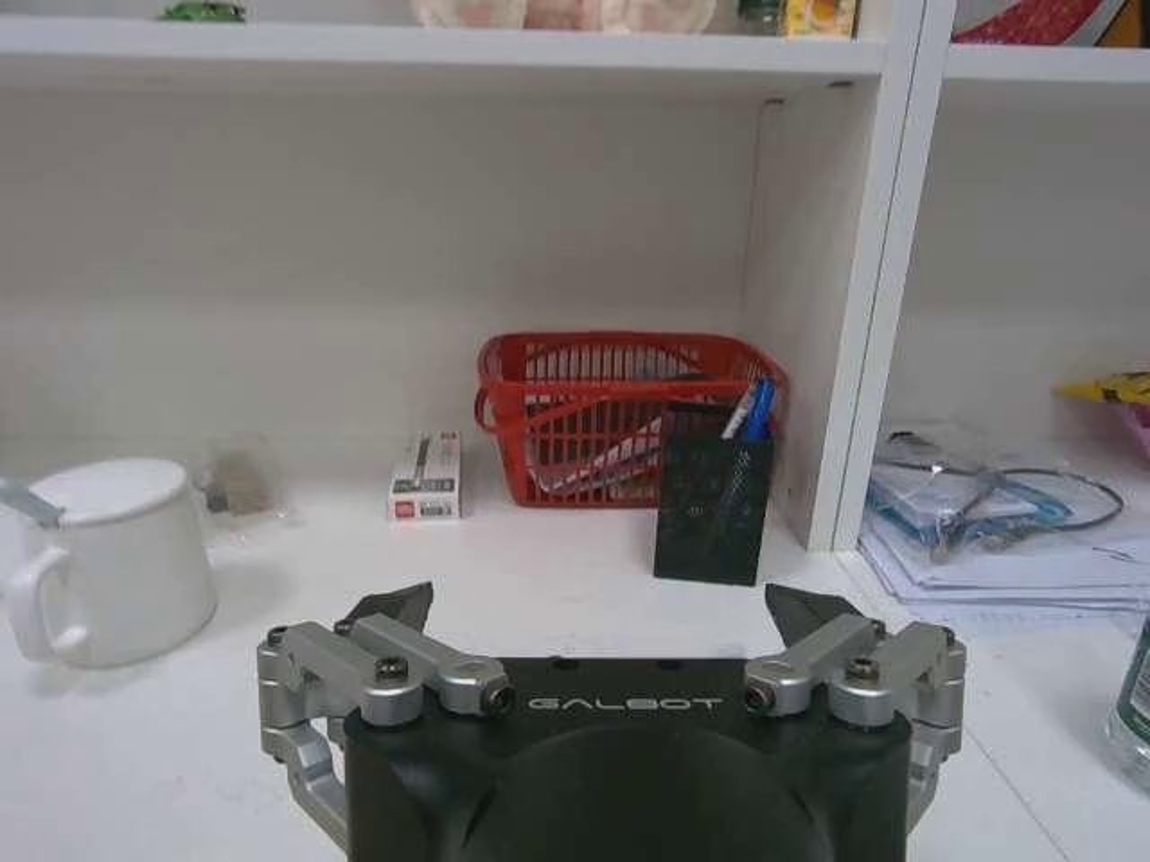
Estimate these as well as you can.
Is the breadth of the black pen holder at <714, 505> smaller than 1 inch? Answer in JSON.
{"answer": false}
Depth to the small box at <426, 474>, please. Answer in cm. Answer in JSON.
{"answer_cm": 60}
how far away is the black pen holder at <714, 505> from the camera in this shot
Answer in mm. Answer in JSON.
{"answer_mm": 469}
